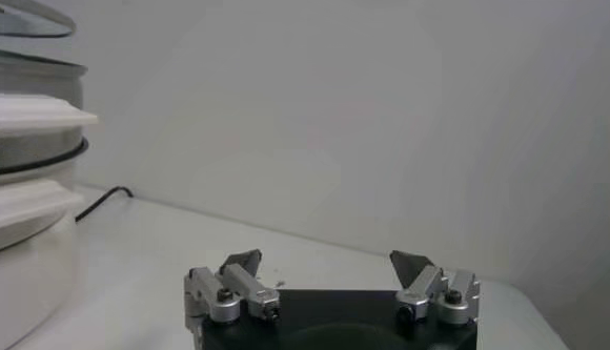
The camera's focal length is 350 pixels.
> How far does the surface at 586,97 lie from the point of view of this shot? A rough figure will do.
It's roughly 0.45 m from the lens.
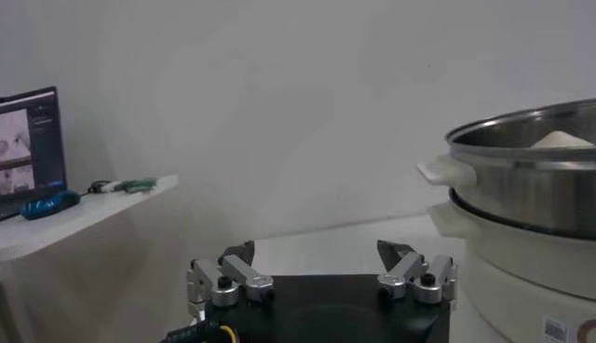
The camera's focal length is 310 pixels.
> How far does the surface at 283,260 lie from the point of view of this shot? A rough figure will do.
It's roughly 0.63 m from the lens.
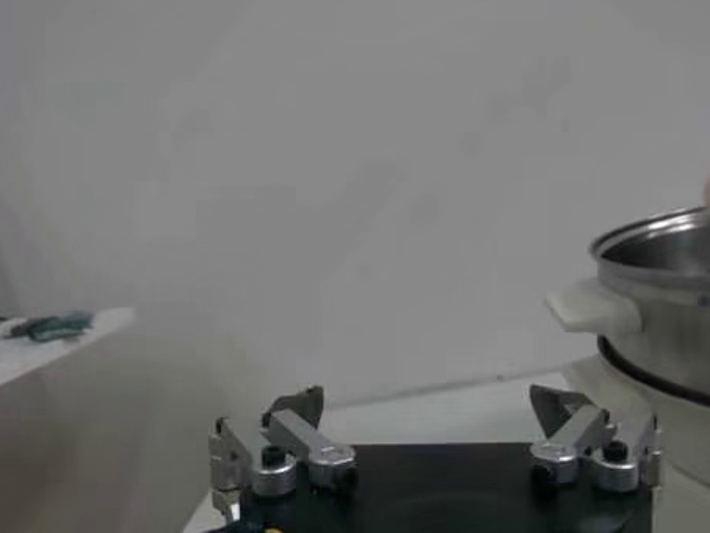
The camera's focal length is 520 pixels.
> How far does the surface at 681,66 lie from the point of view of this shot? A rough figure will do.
It's roughly 0.61 m from the lens.
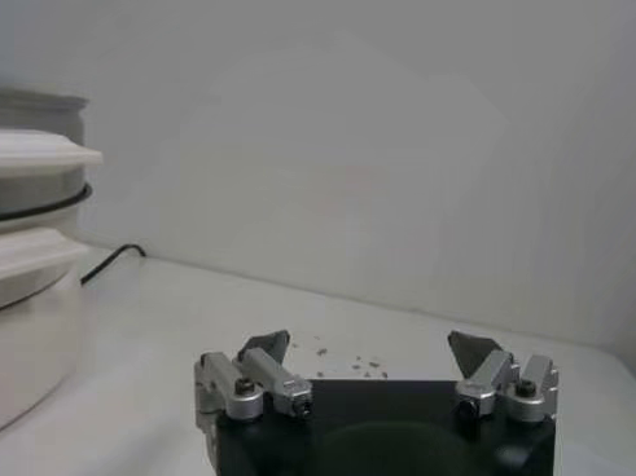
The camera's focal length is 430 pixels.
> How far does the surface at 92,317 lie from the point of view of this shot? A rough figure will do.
It's roughly 0.47 m from the lens.
